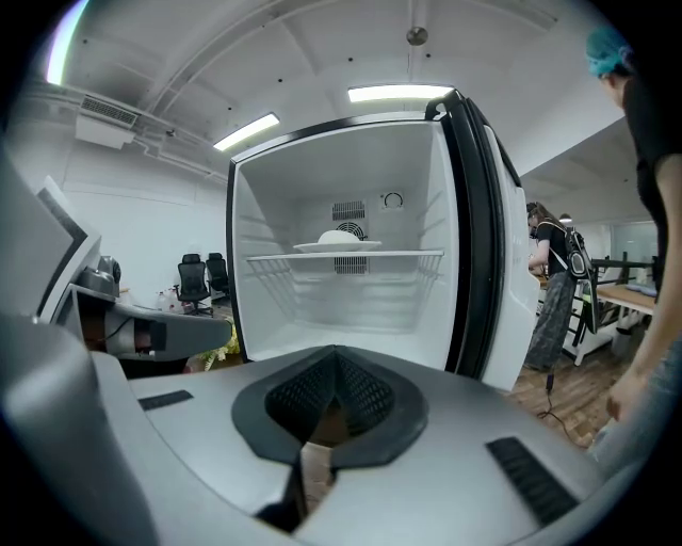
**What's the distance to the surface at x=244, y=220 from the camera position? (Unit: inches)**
11.8

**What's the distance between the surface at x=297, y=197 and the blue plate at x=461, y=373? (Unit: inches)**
not in this picture

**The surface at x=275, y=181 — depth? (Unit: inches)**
13.4

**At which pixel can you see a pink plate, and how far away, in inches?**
no pink plate in view

